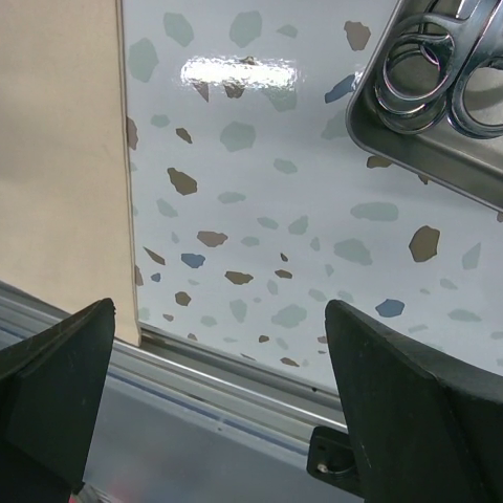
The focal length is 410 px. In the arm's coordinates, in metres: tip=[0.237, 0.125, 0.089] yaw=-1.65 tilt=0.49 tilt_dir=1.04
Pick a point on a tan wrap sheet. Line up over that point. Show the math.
Tan wrap sheet: at (6, 84)
Where the gripper would land: (292, 200)
Offset right in the picture ≈ -0.179 m
Offset up in the picture ≈ 0.038 m
Picture right, in the arm's axes = (cos(yaw), sin(yaw)) = (cos(-1.65), sin(-1.65)) = (-0.079, -0.997)
Picture up, in the arm's axes = (-sin(yaw), cos(yaw)) = (0.997, -0.079)
Move = offset right × picture right + offset up × picture up = -0.179 × (-0.079, -0.997) + 0.038 × (0.997, -0.079) = (0.052, 0.175) m
Goal = tip + move = (0.237, 0.125) + (0.052, 0.175) = (0.289, 0.300) m
Distance to move = √(0.052² + 0.175²) = 0.183 m
Lined up before moving (within 0.02 m)? 0.183 ≥ 0.02, so no
